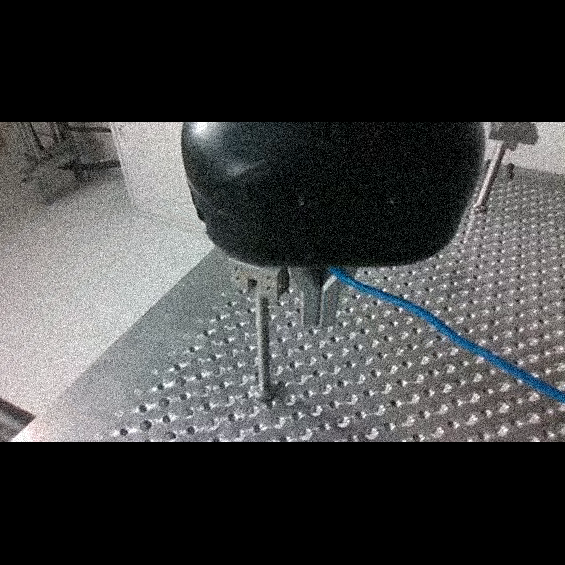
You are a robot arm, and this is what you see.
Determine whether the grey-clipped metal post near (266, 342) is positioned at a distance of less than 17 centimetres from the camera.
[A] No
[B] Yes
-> [A] No
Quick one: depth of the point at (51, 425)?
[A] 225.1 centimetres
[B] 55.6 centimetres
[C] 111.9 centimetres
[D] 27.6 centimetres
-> [D] 27.6 centimetres
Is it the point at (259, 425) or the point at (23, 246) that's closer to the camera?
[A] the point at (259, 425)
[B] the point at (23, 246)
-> [A] the point at (259, 425)
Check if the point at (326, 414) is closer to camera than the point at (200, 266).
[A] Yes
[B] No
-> [A] Yes
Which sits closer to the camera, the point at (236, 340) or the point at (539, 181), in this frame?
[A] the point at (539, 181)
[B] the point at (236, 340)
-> [B] the point at (236, 340)
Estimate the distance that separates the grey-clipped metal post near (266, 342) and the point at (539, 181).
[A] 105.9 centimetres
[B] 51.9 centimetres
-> [B] 51.9 centimetres
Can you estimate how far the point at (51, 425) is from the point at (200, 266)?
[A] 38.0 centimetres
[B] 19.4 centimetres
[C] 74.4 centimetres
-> [B] 19.4 centimetres
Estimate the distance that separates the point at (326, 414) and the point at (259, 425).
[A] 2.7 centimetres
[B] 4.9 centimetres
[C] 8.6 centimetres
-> [B] 4.9 centimetres
